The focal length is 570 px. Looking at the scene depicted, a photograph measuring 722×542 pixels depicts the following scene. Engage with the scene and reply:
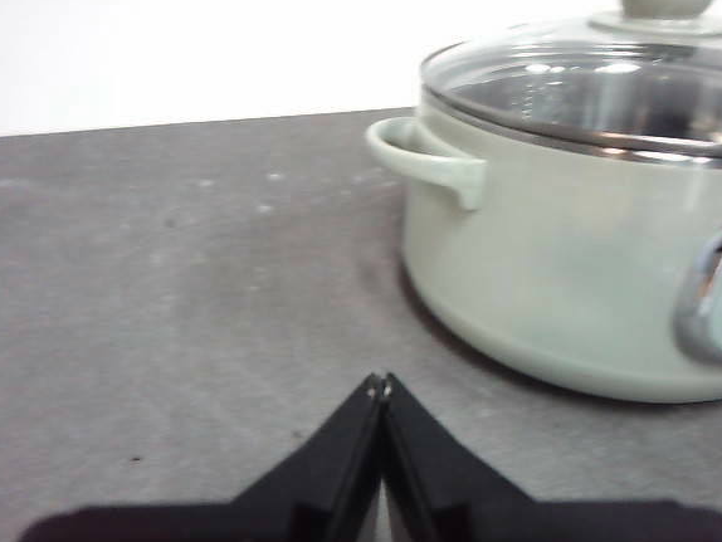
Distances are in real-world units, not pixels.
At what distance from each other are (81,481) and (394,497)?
0.678 feet

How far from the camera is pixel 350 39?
0.726 m

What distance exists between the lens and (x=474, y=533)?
0.053 meters

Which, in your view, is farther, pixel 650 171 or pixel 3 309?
pixel 3 309

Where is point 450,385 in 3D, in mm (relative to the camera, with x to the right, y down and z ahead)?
(48, 62, 305)

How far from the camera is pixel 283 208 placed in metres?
0.502

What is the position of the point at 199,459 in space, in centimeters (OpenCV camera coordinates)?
(-7.4, 8.7, 26.6)

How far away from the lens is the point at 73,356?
33.2 centimetres

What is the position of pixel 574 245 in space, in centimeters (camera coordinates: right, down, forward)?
(8.9, -1.1, 23.7)

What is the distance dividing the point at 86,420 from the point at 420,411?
239 millimetres

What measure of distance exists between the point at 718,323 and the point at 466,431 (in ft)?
0.394

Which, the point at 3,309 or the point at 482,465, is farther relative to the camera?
the point at 3,309

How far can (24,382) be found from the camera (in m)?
0.314

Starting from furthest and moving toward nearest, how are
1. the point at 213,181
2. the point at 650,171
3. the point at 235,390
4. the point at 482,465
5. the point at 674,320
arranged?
the point at 213,181 > the point at 235,390 > the point at 674,320 > the point at 650,171 > the point at 482,465

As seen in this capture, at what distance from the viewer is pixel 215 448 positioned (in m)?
0.272

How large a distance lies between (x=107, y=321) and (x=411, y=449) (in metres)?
0.315

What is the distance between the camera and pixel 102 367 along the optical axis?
0.323 meters

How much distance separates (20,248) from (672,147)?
441 millimetres

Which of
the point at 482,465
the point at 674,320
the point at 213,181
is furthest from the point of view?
the point at 213,181

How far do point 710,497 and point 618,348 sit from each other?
73 mm

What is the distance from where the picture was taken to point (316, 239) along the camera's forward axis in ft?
1.480

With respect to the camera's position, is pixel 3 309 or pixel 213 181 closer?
pixel 3 309

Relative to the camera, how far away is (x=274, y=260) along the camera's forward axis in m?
0.423
